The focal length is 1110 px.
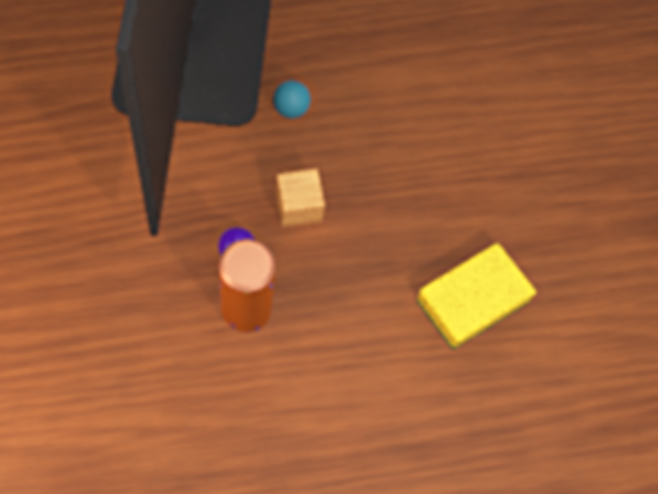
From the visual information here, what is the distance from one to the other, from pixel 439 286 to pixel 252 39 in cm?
37.1

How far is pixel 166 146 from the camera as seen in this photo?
111.2 centimetres

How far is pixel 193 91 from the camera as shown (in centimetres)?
126.5

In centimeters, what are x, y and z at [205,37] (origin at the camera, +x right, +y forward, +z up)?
(-14.5, 129.5, 24.7)

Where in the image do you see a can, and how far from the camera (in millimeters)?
(246, 284), 1048 millimeters

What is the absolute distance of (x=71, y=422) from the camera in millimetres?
1118

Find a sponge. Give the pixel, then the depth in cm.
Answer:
(475, 295), 117.1 cm

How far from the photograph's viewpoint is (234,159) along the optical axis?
4.090 ft

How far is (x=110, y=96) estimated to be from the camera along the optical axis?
126.7 cm

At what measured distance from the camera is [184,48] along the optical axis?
1176 mm

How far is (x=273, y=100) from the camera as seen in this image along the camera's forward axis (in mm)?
1250

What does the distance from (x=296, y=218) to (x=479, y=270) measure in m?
0.200

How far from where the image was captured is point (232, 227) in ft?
3.883

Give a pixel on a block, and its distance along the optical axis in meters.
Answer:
(300, 198), 1.186 meters

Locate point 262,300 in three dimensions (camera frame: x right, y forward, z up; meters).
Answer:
(-0.066, 1.087, -0.052)
